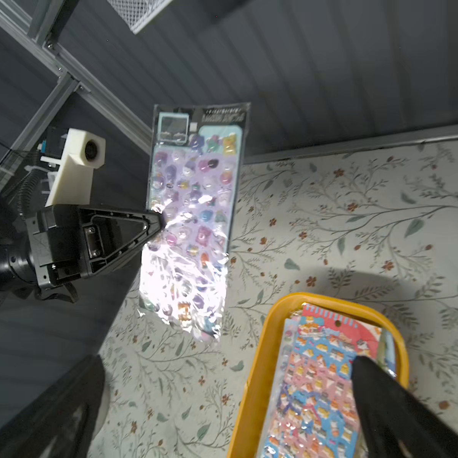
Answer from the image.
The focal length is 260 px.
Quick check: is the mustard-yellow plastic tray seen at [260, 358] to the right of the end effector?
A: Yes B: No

A

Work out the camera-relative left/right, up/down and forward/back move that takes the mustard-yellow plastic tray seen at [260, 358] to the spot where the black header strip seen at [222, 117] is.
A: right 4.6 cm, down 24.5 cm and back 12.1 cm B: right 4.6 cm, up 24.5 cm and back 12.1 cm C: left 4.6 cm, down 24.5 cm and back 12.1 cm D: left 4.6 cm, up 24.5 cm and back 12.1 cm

D

